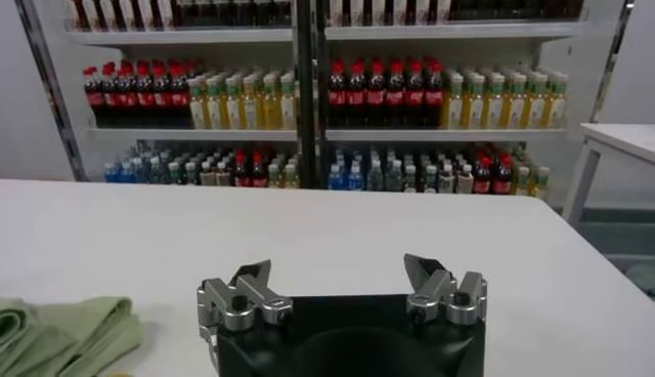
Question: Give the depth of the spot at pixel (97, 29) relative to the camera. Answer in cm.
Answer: 126.5

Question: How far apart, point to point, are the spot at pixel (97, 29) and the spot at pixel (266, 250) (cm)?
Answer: 134.5

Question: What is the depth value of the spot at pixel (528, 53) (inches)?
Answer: 56.8

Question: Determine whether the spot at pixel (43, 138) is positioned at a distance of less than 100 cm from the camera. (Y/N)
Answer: N

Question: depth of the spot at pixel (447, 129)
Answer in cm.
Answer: 123.9

